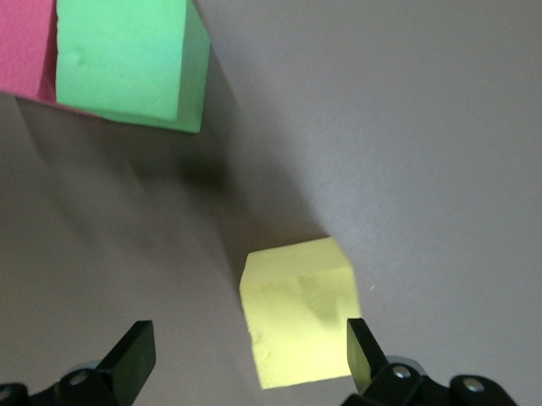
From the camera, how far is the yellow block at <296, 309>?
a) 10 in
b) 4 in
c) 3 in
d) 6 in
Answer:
d
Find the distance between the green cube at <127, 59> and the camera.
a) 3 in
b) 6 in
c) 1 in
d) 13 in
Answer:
b
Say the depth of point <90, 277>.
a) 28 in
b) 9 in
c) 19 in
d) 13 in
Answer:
b
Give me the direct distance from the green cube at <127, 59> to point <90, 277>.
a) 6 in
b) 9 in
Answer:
a
